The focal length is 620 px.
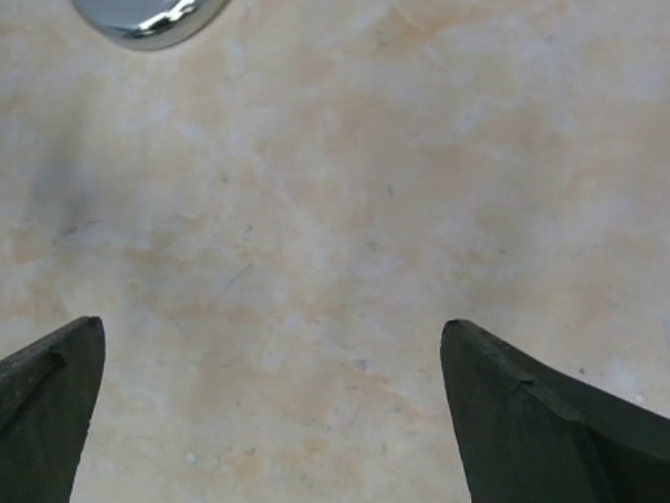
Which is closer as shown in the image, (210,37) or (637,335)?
(637,335)

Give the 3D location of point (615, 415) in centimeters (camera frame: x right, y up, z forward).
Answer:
(4.0, -2.4, 9.2)

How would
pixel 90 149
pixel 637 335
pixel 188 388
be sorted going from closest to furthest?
1. pixel 637 335
2. pixel 188 388
3. pixel 90 149

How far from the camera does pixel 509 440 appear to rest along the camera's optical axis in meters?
0.110

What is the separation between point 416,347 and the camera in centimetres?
33.5

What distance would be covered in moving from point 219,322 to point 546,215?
0.646ft

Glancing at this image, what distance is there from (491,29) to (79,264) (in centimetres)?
30.3

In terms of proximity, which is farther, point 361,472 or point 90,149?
point 90,149

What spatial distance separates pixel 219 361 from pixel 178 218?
95mm

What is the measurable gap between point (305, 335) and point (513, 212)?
0.436ft

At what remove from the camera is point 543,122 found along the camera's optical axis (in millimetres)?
316

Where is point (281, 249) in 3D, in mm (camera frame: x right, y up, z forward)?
(-32, 1, 365)

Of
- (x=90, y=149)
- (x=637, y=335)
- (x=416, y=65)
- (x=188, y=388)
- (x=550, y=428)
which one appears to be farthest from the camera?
(x=90, y=149)

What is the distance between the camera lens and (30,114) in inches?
17.38

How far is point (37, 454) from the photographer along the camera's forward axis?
10.6 cm

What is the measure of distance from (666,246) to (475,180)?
9.3 centimetres

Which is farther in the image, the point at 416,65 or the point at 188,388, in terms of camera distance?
the point at 188,388

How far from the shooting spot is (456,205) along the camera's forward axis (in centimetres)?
33.0

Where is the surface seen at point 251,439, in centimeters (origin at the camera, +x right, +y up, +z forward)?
(-5.0, -11.3, 36.8)

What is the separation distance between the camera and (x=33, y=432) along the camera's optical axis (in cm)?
10.4

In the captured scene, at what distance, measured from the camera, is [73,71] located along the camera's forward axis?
1.402 feet

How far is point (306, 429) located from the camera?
356 mm

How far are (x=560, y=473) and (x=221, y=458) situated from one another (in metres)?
0.316
